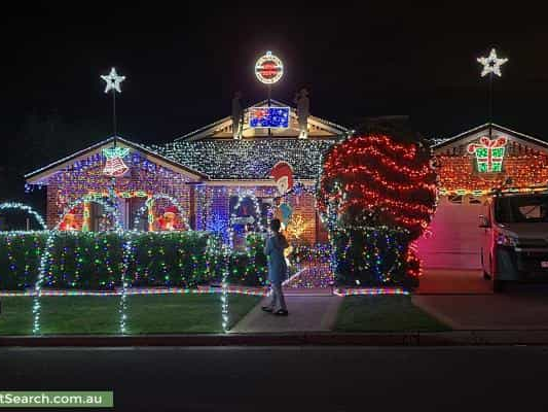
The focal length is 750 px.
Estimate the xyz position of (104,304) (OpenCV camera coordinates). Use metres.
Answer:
(-3.28, 1.90, 14.36)

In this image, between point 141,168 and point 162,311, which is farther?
point 141,168

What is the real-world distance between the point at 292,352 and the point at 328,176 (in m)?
8.20

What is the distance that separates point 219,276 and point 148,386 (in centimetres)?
965

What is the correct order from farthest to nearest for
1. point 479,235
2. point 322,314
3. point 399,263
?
point 479,235 > point 399,263 > point 322,314

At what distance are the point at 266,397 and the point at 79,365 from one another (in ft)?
9.83

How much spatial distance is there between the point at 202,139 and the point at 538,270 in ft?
52.9

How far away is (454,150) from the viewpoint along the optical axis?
69.2 feet

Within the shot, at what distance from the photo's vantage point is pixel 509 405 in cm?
695

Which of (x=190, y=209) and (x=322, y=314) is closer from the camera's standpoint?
(x=322, y=314)

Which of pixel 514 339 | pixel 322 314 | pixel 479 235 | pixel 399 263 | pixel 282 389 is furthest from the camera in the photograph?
pixel 479 235

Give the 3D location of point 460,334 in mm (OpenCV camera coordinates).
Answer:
(2694, 1853, 10833)

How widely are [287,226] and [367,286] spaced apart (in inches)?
307

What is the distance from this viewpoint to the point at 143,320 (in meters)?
12.2

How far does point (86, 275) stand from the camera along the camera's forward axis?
55.1 feet

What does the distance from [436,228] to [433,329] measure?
10611mm

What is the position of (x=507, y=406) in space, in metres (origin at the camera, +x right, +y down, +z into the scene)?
(2.16, 1.85, 6.92)

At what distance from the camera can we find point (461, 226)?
2113 cm

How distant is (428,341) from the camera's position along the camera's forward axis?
34.8ft

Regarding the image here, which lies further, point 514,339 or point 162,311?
point 162,311

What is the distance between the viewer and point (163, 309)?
529 inches

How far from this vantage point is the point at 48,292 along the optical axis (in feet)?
54.0

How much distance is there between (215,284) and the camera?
17.2 meters
